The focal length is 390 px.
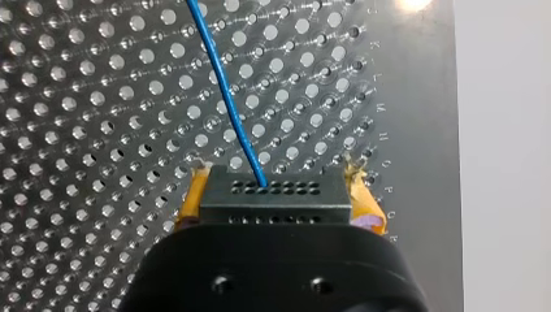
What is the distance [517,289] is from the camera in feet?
1.173

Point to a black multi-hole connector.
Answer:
(277,200)

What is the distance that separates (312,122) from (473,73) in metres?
0.129

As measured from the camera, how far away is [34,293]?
31.4cm

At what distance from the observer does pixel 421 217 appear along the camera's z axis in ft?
1.046

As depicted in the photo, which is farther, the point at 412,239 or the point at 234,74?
the point at 412,239

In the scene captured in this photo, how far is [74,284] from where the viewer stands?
311 millimetres

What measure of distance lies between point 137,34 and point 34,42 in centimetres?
6.6

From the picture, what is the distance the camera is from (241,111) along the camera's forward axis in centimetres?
26.4

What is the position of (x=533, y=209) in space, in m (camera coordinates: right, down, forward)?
(0.216, 0.036, 0.331)

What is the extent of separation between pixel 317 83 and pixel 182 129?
97 millimetres

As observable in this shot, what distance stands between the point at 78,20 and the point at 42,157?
0.325 ft

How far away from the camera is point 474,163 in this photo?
0.313 metres

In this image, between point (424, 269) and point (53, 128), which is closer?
point (53, 128)

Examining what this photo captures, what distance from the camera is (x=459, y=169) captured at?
30.5 cm

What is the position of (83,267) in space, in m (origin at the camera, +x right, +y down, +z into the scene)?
(-0.151, 0.078, 0.307)

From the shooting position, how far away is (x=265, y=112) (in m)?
0.264
